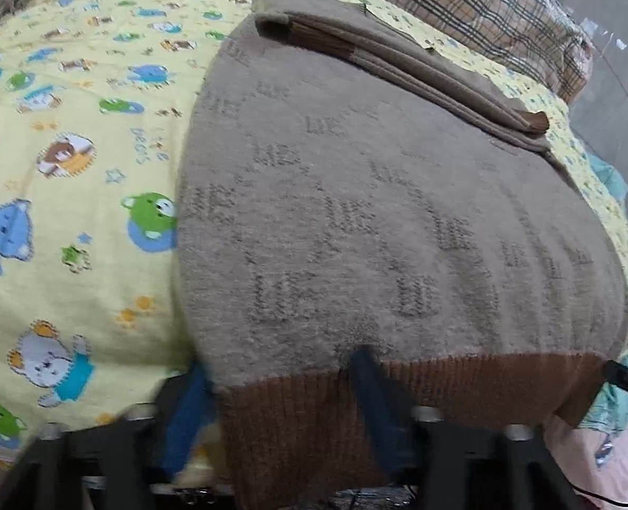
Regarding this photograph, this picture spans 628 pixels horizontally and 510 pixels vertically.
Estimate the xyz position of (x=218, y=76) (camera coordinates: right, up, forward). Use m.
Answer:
(-0.059, 0.116, 0.180)

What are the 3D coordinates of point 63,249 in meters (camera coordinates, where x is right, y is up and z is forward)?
(-0.091, 0.003, 0.094)

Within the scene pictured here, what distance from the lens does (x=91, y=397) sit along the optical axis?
0.081m

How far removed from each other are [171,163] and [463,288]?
15.3 cm

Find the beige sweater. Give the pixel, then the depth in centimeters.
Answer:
[396,240], 14.8 centimeters

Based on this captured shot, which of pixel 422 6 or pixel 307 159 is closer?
pixel 307 159

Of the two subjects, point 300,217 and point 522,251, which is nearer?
point 300,217

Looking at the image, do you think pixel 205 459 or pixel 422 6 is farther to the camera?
pixel 422 6

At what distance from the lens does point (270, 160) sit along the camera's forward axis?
147mm

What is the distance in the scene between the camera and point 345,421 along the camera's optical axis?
4.36 inches

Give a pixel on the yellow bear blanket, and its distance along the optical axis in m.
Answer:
[27,150], 0.103 m

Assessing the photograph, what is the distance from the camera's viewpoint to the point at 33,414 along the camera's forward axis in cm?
6.7

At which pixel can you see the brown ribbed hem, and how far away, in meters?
(475, 391), 0.133 meters

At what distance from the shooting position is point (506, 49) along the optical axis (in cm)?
60.4

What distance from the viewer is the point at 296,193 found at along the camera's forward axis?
140 mm

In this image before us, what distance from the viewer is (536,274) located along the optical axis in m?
0.189

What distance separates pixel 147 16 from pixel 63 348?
1.118 ft

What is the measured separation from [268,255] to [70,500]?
104 millimetres

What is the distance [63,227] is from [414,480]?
14.1 cm

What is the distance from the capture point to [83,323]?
0.088 m
